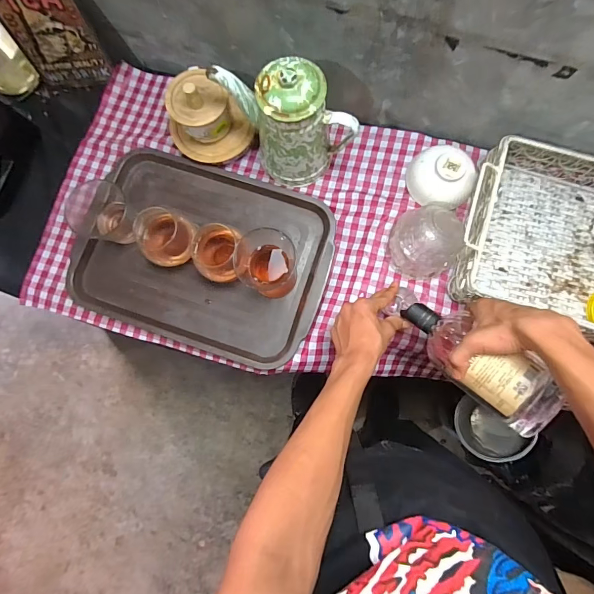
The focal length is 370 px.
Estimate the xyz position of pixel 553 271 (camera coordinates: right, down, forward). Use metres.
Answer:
(0.409, -0.044, 0.585)

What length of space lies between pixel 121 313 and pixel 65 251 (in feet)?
0.544

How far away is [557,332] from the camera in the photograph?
1.205ft

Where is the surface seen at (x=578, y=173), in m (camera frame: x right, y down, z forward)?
(0.451, -0.201, 0.573)

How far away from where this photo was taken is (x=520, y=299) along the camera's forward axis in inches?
23.01

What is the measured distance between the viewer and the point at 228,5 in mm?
494

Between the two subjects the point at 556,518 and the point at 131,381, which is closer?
the point at 556,518

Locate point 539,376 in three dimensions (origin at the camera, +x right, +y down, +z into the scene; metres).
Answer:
(0.273, 0.086, 0.424)

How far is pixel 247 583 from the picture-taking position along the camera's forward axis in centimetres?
27.3

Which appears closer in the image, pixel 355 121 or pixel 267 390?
pixel 355 121

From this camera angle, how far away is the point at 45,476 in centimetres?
124.1

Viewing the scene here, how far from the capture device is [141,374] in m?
1.290

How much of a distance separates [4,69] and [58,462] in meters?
1.140

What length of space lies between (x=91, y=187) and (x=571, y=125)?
0.794m

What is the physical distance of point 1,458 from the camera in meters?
1.239

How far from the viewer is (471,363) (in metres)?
0.451

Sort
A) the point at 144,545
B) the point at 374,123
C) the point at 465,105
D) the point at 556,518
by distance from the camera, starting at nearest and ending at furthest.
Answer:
the point at 465,105 < the point at 374,123 < the point at 556,518 < the point at 144,545

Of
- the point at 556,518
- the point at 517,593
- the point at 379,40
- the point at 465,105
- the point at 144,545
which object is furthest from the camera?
the point at 144,545

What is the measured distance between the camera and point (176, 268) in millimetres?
642

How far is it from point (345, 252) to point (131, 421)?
1.021 metres

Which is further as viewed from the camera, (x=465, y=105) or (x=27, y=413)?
(x=27, y=413)

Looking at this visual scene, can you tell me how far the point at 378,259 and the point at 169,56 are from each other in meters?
0.529

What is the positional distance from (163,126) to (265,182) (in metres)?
0.221
